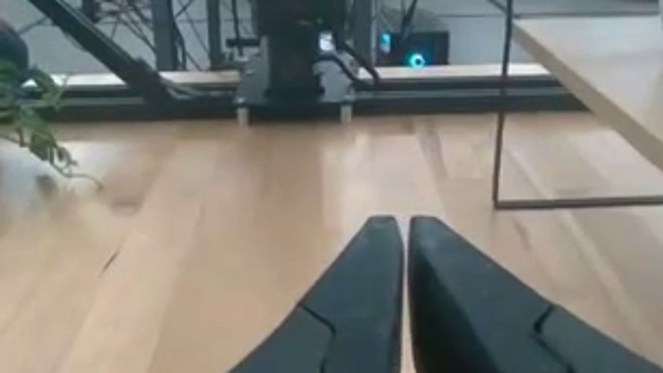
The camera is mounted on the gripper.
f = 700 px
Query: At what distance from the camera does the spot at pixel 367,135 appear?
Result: 68.6cm
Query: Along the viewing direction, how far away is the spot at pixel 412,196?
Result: 56.4cm
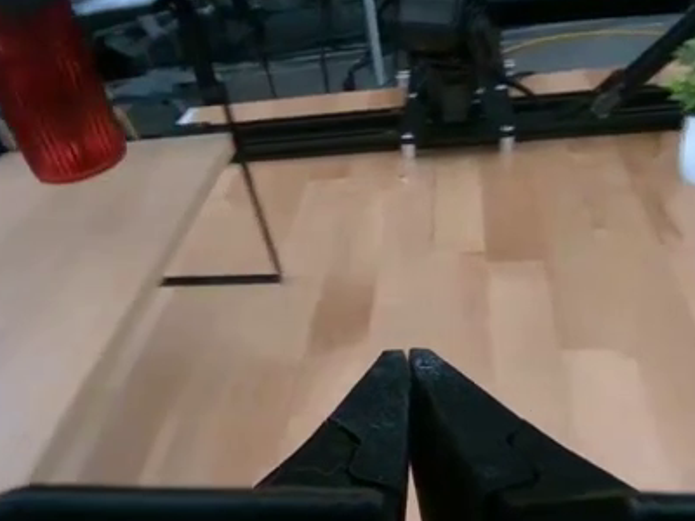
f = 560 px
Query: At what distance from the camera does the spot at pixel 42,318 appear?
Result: 28.0cm
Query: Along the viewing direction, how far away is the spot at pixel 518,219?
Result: 52.1cm
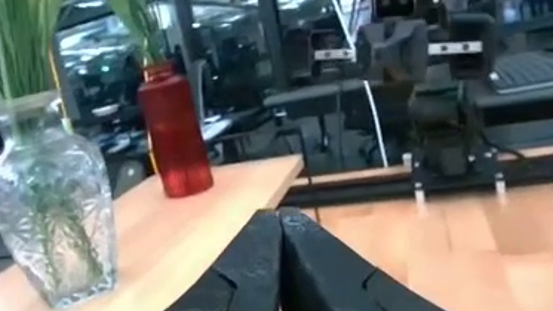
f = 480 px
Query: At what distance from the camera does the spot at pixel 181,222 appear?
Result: 39.4cm
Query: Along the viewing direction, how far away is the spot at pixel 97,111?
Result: 380.8cm
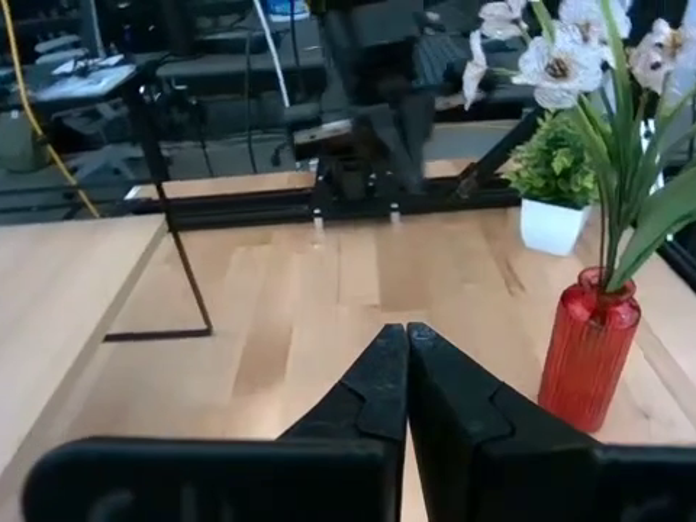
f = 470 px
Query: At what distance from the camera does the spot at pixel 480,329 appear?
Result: 46.9cm
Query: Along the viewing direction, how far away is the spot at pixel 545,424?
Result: 6.1cm
